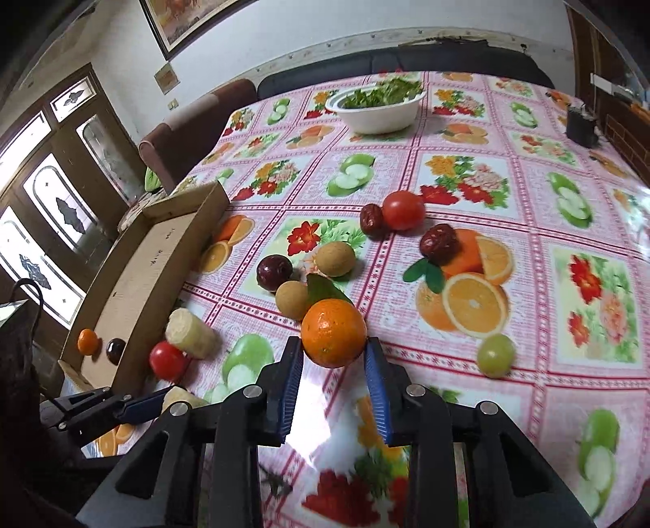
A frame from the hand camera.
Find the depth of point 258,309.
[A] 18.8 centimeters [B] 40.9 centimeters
[A]
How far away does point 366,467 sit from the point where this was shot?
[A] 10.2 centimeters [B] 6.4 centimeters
[A]
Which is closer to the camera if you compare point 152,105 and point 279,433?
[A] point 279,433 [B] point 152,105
[A]
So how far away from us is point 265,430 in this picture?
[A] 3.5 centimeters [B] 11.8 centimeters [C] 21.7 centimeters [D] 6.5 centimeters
[D]
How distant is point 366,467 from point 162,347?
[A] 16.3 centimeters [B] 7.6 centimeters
[A]
